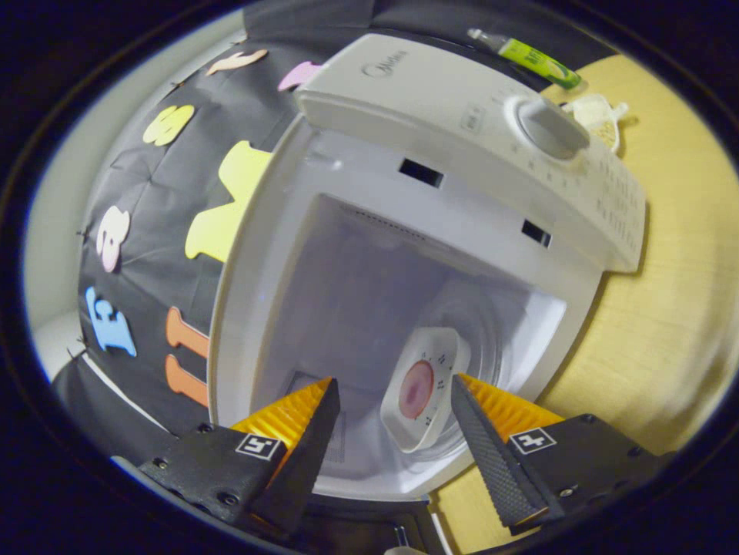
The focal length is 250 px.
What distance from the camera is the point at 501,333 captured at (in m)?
0.189

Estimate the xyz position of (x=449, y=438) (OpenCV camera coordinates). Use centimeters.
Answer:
(7.2, 17.3, 17.4)

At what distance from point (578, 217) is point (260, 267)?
169 mm

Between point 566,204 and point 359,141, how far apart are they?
0.362ft

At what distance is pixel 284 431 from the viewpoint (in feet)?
0.265

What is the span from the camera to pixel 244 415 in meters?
0.133

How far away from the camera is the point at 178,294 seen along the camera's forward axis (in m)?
0.501

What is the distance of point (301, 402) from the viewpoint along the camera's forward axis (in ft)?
0.361

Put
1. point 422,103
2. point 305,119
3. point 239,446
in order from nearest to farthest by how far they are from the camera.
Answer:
point 239,446 → point 422,103 → point 305,119

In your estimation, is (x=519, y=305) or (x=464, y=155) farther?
(x=519, y=305)

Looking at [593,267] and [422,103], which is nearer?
[422,103]

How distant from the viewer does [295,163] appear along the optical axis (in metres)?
0.106

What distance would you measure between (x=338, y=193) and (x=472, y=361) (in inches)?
7.82

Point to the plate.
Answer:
(423, 397)

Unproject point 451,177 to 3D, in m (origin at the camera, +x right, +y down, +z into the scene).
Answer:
(0.041, -0.059, 0.112)

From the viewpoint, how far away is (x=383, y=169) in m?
0.110

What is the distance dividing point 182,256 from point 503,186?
2.331ft

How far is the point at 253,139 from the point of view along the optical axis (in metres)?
0.503

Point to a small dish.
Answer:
(600, 119)
